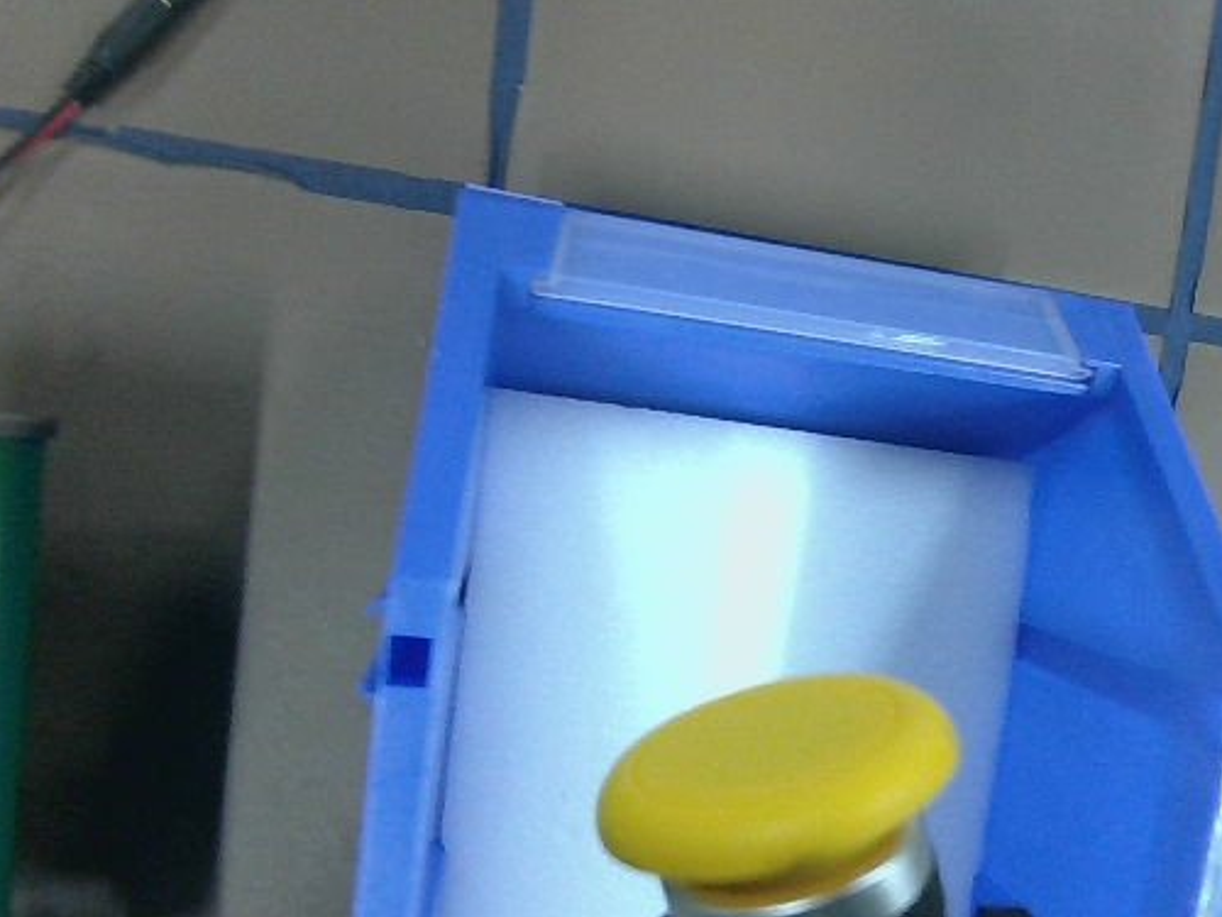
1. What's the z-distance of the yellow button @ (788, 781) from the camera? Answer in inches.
about 5.3 inches
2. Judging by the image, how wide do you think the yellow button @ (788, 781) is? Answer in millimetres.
about 42 millimetres
